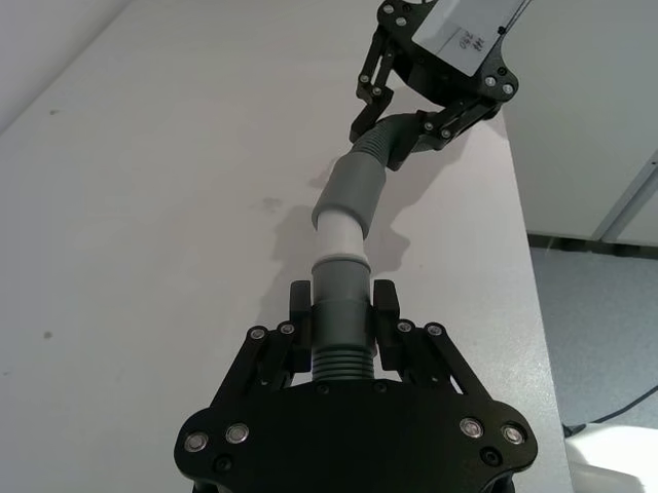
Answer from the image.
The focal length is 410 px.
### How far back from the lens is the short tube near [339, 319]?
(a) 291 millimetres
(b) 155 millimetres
b

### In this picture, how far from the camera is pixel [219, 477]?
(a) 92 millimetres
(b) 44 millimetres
a

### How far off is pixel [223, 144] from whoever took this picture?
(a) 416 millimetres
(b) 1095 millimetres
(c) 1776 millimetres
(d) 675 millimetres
a

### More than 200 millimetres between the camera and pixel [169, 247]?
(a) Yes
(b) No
a

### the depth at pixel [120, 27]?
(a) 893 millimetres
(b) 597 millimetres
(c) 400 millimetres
b

